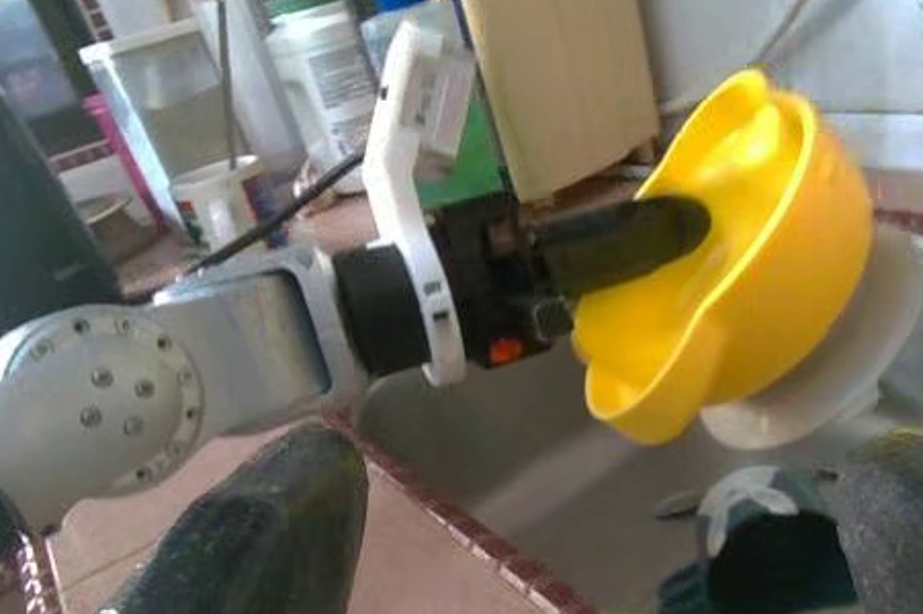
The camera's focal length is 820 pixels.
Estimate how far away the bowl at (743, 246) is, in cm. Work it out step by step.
Real size ≈ 10.5 cm
Edges: (630, 436), (819, 120)
Size in pixels = √((819 - 630)² + (436 - 120)²) = 368 px
Depth = focal length · real size / size in pixels = 820 · 10.5 / 368 = 23.4 cm
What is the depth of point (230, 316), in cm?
25.2
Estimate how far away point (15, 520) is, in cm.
22.1
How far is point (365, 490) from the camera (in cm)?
10.3
